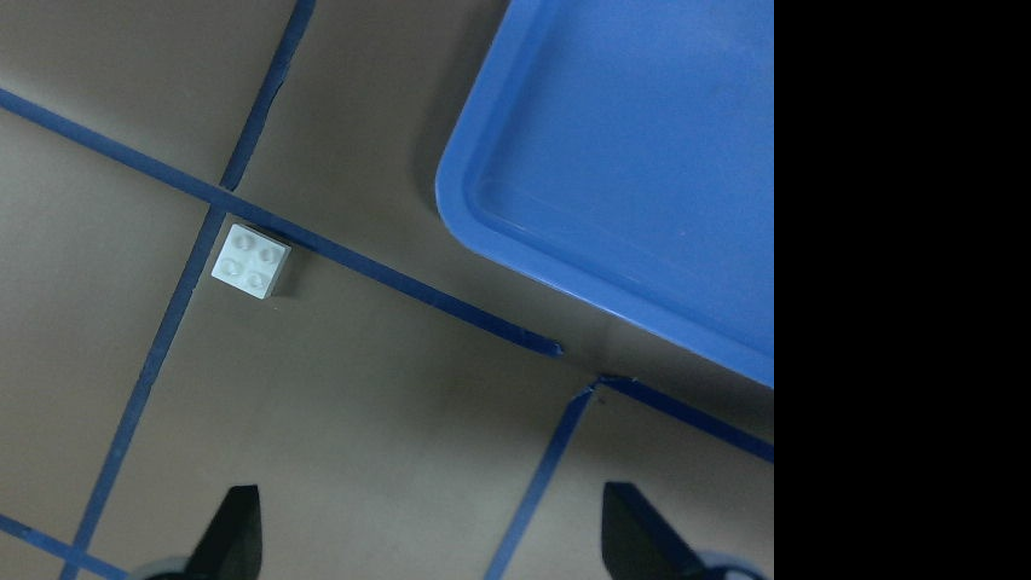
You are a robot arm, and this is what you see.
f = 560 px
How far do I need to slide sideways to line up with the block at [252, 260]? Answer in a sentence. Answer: It comes to 88mm left.
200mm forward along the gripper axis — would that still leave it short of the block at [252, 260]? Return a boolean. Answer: False
